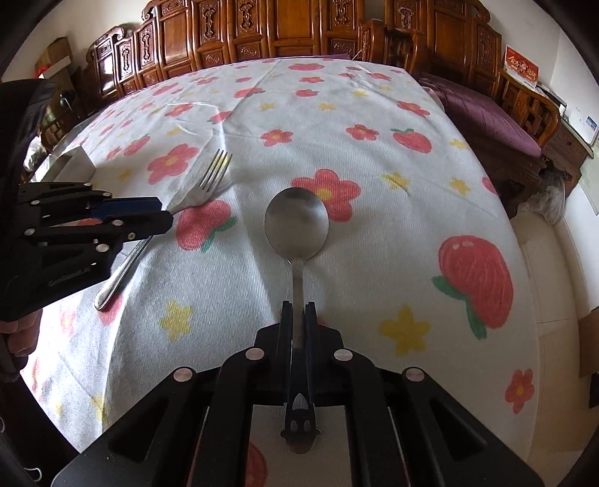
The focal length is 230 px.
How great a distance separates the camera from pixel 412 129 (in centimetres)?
23.3

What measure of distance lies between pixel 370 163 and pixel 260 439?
0.746 ft

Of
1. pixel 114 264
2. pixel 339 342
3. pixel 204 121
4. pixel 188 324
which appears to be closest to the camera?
pixel 339 342

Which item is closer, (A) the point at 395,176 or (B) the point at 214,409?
(B) the point at 214,409

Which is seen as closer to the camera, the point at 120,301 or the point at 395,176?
the point at 120,301

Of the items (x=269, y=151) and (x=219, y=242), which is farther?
(x=269, y=151)

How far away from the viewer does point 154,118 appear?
311 mm

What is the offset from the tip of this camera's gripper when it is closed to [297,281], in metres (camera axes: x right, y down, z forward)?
(-0.002, -0.020, 0.007)

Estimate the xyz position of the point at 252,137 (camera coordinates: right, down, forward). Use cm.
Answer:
(-5.1, -12.6, 22.8)

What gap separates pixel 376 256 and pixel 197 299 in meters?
0.12

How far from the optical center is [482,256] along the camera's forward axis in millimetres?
141

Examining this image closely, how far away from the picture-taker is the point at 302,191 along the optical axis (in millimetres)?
149

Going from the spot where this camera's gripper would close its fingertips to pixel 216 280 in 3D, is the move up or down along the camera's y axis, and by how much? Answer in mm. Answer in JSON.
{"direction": "up", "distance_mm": 19}

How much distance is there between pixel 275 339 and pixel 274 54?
1312 millimetres

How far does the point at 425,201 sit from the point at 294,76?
1.183 feet

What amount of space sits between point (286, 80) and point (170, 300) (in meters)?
0.41

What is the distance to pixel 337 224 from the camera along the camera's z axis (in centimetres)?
16.2

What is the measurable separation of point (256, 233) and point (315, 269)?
0.164 ft

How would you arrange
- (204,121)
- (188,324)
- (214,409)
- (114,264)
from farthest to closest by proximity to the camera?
(204,121) > (114,264) > (188,324) > (214,409)

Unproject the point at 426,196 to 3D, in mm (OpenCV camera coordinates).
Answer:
(111, -49, 173)

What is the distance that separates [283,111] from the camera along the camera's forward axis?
259 millimetres

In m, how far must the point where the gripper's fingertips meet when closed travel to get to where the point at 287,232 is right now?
0.05

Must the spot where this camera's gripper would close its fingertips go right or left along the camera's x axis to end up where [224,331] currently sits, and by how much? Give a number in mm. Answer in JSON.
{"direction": "left", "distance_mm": 45}

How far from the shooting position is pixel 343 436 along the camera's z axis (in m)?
0.09

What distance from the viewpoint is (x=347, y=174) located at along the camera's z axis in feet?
0.62

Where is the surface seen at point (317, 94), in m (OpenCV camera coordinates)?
(0.029, -0.237, 0.287)

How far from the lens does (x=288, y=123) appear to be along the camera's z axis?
24.0cm
